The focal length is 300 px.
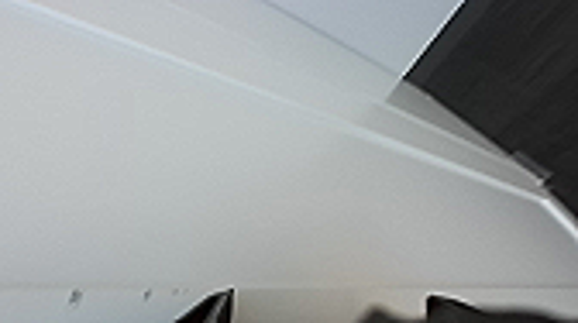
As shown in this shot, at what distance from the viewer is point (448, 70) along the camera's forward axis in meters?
1.09

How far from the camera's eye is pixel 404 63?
1.12 metres

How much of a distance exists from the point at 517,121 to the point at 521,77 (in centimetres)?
13.9

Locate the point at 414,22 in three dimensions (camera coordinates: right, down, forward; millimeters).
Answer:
(458, -486, 1022)

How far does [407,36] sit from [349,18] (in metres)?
0.24

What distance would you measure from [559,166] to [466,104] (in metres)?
0.33

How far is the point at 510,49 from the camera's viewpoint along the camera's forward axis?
0.93 metres

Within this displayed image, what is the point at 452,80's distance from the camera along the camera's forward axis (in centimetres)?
106.7

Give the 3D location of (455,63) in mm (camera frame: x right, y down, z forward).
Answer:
(626, -361, 1069)

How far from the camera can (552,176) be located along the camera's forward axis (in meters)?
0.78

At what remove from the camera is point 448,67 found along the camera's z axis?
3.573 feet

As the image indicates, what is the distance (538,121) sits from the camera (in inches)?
32.73

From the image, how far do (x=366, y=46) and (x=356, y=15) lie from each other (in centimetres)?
11.7

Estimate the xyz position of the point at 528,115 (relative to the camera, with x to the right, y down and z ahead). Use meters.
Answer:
(0.708, -0.141, 0.853)

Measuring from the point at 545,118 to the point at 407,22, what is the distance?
0.50m

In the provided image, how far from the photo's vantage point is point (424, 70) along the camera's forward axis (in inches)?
44.67

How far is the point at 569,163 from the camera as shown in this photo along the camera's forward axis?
75.7 centimetres

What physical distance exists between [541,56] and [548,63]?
0.03 metres
